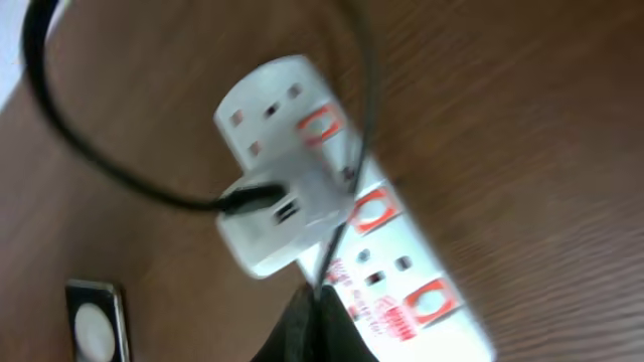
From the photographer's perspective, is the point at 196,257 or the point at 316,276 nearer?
the point at 316,276

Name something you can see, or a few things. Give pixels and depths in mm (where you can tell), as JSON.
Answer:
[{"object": "red switch", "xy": [371, 209], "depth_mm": 170}, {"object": "socket", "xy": [404, 272], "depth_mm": 165}, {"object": "cable", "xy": [111, 165]}, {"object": "white adapter", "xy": [277, 221], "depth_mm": 153}]

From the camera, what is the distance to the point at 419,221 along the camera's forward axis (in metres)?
0.186

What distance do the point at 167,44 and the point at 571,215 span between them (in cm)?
28.3

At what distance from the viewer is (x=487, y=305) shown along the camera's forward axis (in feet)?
0.572

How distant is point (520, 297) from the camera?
6.63 inches

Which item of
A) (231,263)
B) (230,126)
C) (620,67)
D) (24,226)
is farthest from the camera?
(24,226)

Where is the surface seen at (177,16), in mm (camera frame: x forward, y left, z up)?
(244, 106, 123)

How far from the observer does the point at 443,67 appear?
0.576 ft

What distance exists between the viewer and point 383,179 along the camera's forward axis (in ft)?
0.566

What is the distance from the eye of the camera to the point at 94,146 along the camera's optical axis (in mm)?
290

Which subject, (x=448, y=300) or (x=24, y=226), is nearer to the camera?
(x=448, y=300)

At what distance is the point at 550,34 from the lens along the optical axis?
6.15 inches

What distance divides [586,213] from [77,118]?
0.383 meters

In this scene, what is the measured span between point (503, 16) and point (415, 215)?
112mm

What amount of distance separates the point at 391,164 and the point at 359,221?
0.041 m

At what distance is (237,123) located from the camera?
0.645 ft

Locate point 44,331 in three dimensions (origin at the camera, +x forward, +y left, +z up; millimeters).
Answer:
(339, 287, -158)
